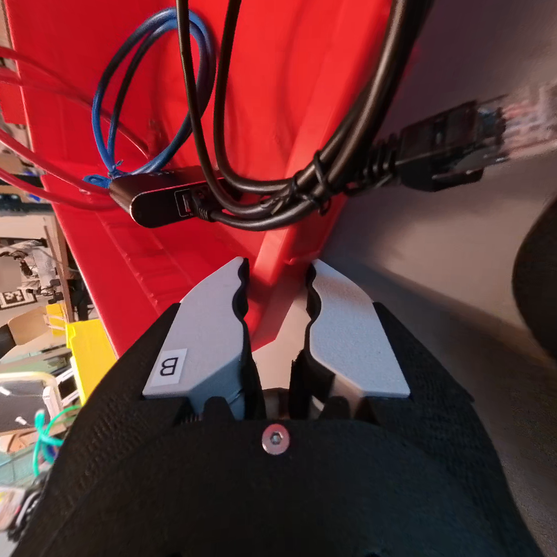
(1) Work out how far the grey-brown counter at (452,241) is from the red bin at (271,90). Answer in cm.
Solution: roughly 13.4 centimetres
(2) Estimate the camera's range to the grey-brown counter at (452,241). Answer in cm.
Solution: roughly 9.8 centimetres
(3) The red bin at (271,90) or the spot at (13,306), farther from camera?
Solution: the spot at (13,306)
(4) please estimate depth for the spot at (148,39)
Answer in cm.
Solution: roughly 19.5 centimetres
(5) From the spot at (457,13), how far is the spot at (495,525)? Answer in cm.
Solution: roughly 15.1 centimetres
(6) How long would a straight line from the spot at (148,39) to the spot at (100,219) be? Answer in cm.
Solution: roughly 15.5 centimetres
